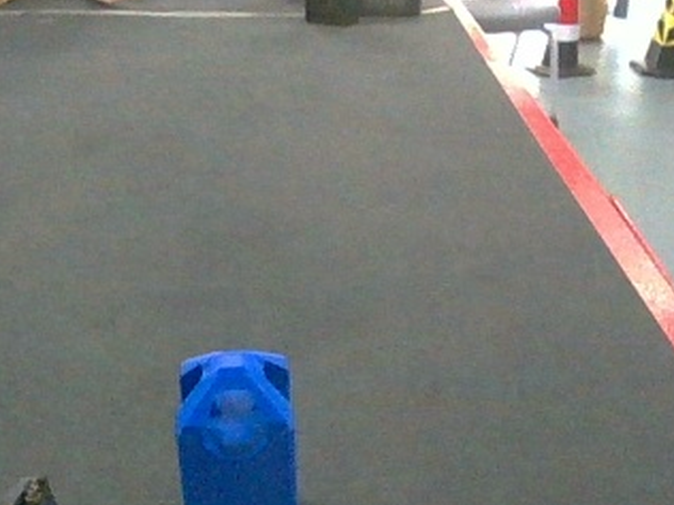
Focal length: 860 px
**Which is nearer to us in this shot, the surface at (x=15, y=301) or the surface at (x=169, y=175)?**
The surface at (x=15, y=301), it seems.

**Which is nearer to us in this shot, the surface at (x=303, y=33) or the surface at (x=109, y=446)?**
The surface at (x=109, y=446), it seems.

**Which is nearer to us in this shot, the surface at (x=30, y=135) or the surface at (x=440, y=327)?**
The surface at (x=440, y=327), it seems.

